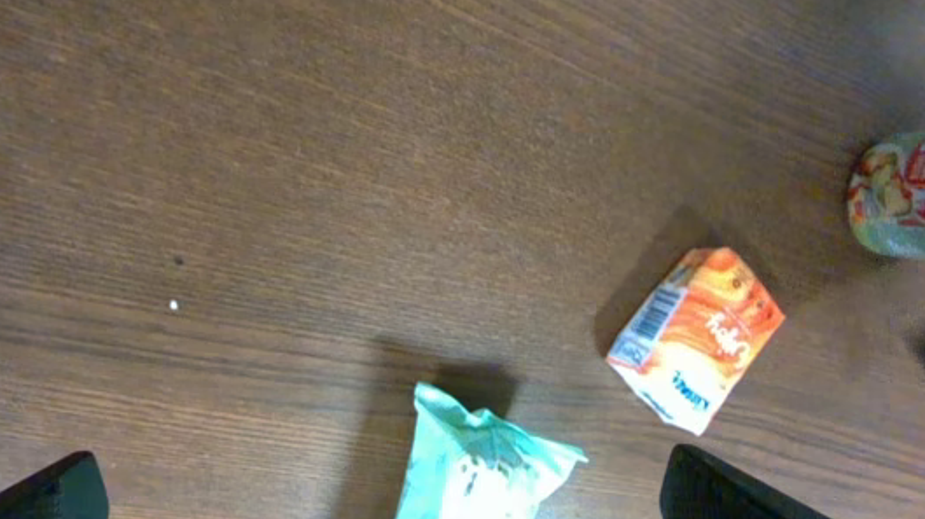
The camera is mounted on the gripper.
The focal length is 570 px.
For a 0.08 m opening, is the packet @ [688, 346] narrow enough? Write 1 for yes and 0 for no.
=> 1
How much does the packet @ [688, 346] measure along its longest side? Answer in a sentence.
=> The longest measurement of the packet @ [688, 346] is around 0.079 m.
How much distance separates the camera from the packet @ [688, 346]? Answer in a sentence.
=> From the viewpoint of this photo, the packet @ [688, 346] is 0.256 m away.
